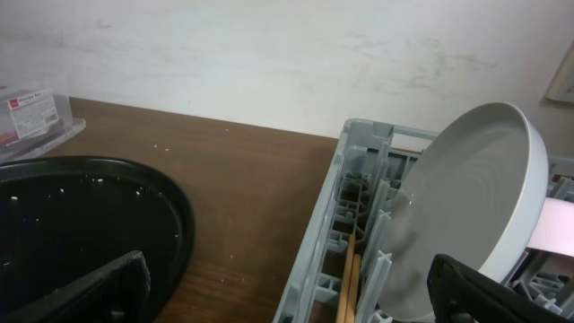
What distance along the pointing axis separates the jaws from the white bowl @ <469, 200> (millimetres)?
Approx. 126 mm.

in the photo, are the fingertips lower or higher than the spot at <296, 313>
In the photo, the fingertips appear higher than the spot at <296, 313>.

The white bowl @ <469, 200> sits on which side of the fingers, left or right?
My answer: right.

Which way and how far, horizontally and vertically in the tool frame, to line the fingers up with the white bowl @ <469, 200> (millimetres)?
It's 147 mm to the right and 53 mm down in the gripper's frame.

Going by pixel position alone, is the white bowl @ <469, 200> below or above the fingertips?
The white bowl @ <469, 200> appears above the fingertips in the image.

